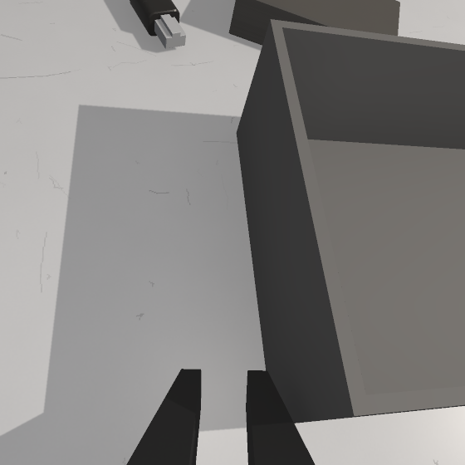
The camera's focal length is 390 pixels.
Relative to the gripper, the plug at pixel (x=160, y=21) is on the left.
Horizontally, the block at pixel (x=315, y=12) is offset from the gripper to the right.
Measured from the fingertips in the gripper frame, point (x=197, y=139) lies 1 cm left, 7 cm up and 9 cm forward.
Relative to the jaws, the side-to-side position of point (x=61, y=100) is 8 cm left.
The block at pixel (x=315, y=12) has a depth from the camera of 21 cm.
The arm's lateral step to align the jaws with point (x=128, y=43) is 5 cm left.
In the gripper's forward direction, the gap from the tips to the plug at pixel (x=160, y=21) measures 13 cm.
